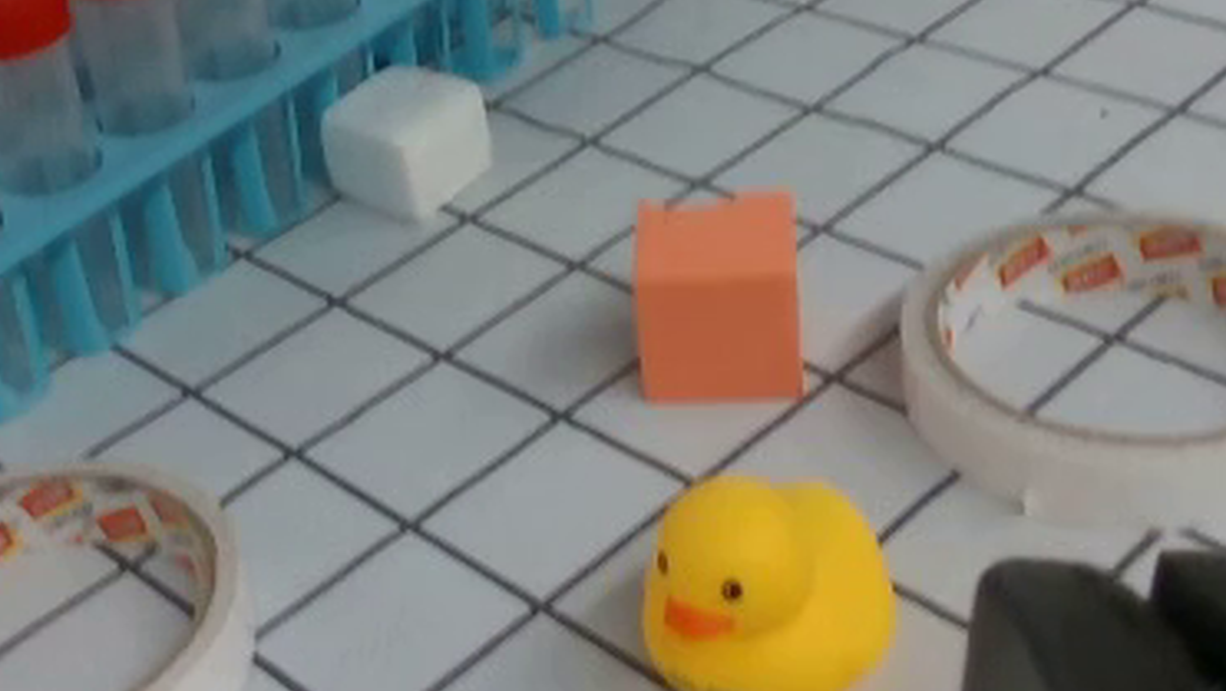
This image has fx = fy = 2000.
1. need width of the white cube
(Unit: inches)
1.9
